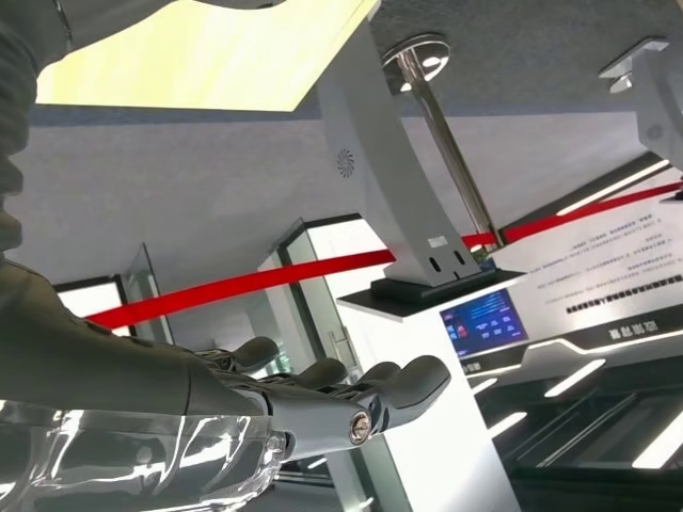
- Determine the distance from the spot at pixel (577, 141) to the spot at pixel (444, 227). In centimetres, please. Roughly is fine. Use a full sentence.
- A string stretched from the spot at pixel (577, 141) to the spot at pixel (444, 227) would measure 343 cm.
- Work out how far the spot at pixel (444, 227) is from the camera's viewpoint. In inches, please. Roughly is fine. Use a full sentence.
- The distance between the lens and the spot at pixel (444, 227) is 54 in.
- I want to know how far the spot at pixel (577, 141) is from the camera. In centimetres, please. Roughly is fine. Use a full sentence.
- Along the camera's viewing axis, the spot at pixel (577, 141) is 414 cm out.
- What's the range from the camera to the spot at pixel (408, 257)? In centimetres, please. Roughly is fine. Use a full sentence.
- The depth of the spot at pixel (408, 257) is 131 cm.
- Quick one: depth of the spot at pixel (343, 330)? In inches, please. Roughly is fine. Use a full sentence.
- Along the camera's viewing axis, the spot at pixel (343, 330) is 131 in out.
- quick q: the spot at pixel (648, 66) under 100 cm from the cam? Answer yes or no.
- No.
